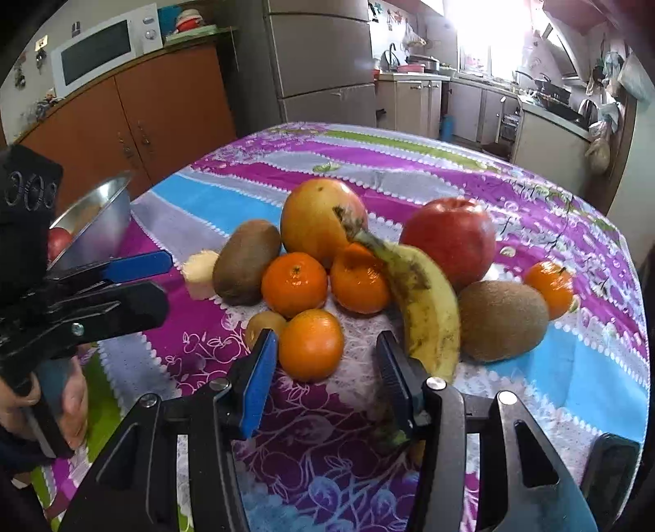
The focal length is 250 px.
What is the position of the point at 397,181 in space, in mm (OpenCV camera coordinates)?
(87, -111, 288)

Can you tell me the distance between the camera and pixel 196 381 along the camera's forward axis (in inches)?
5.56

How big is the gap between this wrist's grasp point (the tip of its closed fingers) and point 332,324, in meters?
0.009

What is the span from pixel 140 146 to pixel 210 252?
0.889 meters

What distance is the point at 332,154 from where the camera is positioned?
0.374m

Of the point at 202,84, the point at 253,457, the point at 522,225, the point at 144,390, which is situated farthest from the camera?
the point at 202,84

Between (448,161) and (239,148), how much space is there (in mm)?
410

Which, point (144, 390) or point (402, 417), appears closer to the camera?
point (402, 417)

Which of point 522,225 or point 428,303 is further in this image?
point 522,225

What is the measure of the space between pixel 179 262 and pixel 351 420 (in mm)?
217

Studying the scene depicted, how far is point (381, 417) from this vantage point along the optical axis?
4.74 inches

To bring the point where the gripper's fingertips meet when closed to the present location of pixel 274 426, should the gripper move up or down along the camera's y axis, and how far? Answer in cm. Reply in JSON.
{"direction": "down", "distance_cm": 5.2}

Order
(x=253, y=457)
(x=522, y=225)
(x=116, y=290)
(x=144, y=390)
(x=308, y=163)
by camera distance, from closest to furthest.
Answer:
(x=116, y=290) < (x=253, y=457) < (x=144, y=390) < (x=522, y=225) < (x=308, y=163)

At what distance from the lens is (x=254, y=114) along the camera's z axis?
0.874 m

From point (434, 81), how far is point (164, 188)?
2.576 metres

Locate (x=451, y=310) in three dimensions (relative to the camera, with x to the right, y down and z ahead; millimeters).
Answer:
(67, 21, 123)

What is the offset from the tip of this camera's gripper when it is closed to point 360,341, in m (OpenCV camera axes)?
(0.020, 0.009, 0.027)

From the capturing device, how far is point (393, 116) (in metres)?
1.500

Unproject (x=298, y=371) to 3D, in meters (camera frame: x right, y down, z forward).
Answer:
(-0.015, 0.052, 0.123)

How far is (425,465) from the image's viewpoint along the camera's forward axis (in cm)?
4.7

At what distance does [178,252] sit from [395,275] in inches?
8.93

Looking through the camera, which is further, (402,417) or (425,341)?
(425,341)

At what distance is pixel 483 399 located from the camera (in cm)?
6.9

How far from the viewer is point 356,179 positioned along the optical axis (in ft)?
0.984

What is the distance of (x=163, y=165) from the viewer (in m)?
0.765

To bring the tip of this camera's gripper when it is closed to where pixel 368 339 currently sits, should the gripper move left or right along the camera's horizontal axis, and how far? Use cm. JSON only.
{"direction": "right", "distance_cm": 2.5}

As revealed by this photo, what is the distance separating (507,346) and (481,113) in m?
3.214
